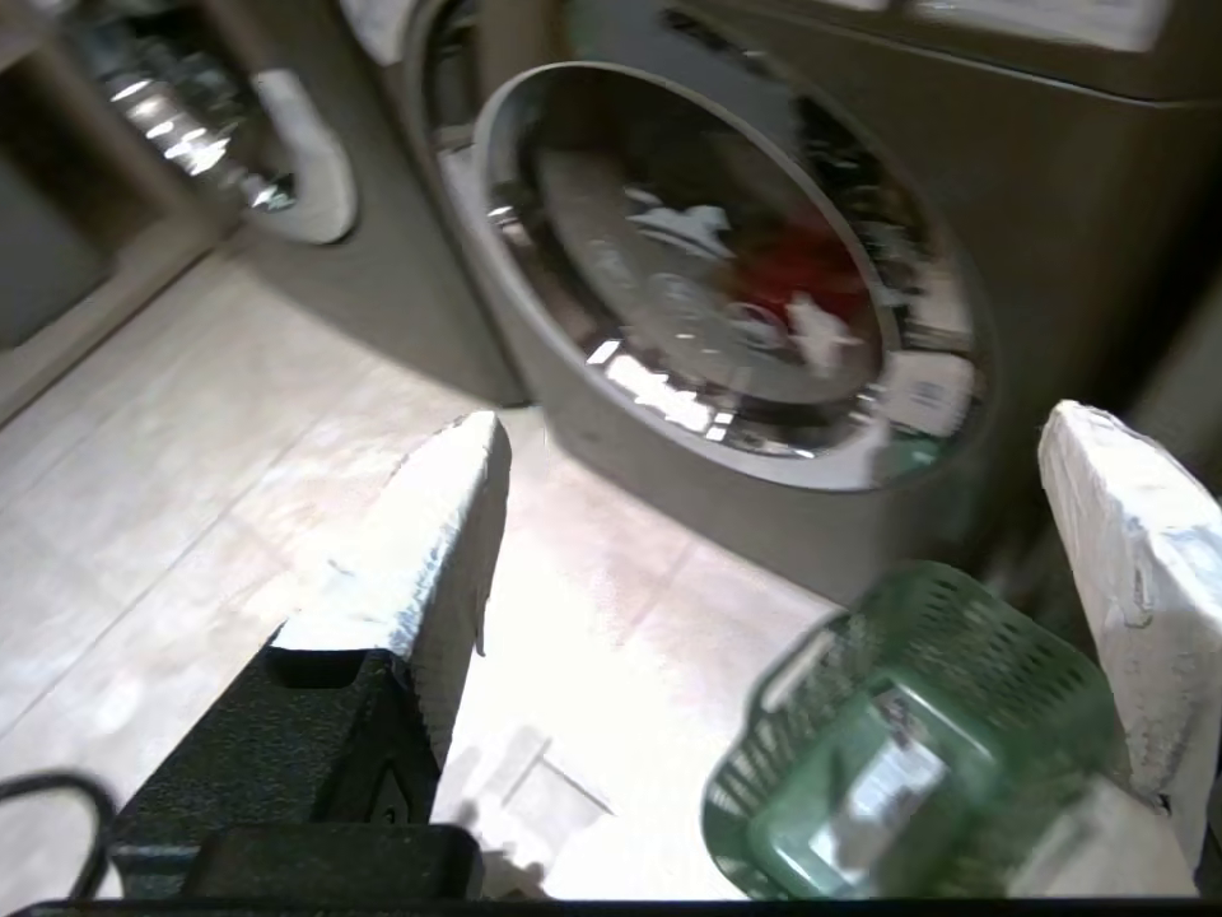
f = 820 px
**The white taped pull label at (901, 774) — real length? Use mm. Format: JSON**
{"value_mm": 187}

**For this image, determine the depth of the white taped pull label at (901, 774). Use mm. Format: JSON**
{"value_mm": 1027}

